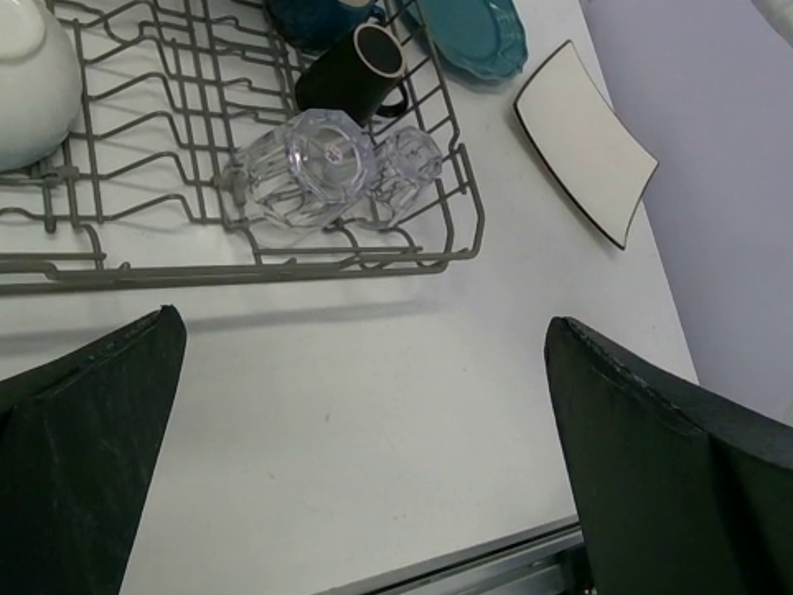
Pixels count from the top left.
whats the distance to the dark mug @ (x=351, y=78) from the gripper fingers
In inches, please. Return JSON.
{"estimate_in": 15.0}
